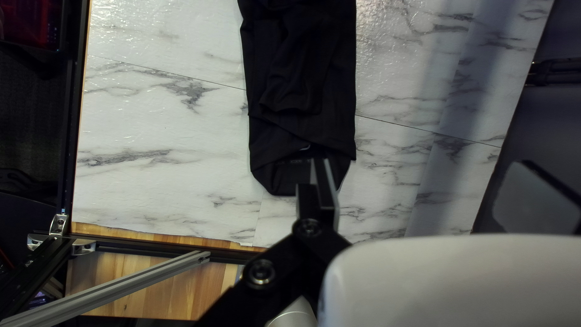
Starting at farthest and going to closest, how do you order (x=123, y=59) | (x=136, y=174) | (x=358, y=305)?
(x=136, y=174) > (x=123, y=59) > (x=358, y=305)

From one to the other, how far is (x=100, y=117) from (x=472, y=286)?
0.547 meters

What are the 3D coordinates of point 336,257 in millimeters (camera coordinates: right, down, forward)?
(14, 23, 80)

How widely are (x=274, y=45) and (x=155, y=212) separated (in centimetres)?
34.2

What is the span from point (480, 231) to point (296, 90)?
1.691 feet

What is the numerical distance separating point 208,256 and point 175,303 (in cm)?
12.3

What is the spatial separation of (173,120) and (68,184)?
19.9cm

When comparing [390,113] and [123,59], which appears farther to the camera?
[390,113]

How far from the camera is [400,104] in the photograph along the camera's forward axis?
58.7cm

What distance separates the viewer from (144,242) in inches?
21.98

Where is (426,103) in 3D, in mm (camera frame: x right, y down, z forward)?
(272, -116, 596)

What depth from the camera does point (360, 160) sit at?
59.9cm

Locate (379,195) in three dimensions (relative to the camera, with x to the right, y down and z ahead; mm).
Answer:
(191, 59, 623)

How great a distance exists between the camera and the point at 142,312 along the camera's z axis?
594 mm

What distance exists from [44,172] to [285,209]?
1124mm

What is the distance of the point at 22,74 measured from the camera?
1146 millimetres

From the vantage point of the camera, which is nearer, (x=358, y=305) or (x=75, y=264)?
(x=358, y=305)

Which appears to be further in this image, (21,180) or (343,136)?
(21,180)

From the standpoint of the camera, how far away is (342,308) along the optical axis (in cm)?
6.6

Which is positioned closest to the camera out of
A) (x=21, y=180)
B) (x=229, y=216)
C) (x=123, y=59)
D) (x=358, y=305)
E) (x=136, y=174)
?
(x=358, y=305)

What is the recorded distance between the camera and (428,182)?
2.090 feet

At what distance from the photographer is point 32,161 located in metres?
1.215

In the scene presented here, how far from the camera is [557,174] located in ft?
1.845
